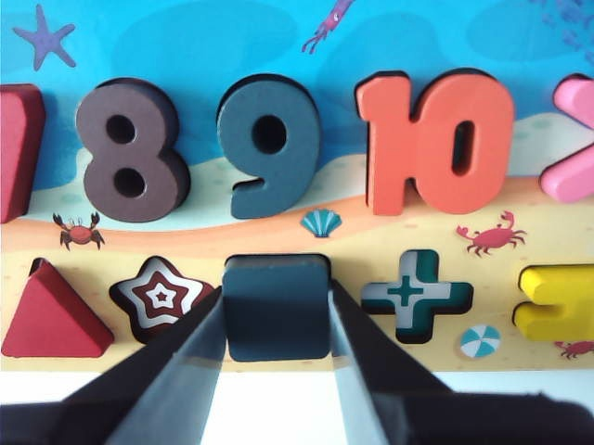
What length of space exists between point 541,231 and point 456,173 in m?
0.035

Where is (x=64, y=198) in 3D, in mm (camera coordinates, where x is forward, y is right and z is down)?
(128, -72, -7)

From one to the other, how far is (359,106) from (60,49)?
0.265 ft

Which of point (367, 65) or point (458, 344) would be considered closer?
point (367, 65)

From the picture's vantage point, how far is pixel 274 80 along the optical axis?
4.32 inches

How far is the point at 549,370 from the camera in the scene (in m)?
0.146

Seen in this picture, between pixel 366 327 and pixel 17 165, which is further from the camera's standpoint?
pixel 17 165

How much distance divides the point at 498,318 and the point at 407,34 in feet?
0.304

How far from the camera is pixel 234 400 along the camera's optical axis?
15.3 cm

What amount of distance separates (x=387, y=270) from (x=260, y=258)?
0.040 metres

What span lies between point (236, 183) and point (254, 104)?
2.5 cm

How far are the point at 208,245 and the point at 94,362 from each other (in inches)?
2.50

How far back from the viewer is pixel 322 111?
0.116 m

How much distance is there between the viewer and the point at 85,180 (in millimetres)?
118

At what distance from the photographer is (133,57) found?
0.113m

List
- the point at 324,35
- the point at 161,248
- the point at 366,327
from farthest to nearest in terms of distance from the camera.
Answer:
the point at 161,248
the point at 324,35
the point at 366,327

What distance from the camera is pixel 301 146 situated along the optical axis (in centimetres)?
11.3

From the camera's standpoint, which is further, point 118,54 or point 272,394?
point 272,394

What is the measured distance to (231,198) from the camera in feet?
0.392

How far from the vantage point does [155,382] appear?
68 millimetres

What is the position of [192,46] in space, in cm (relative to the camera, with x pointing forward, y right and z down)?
(11.1, -2.9, -4.6)

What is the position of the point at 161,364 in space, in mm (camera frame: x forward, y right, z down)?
(73, -24, 25)

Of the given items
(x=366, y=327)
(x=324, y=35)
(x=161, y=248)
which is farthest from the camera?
(x=161, y=248)
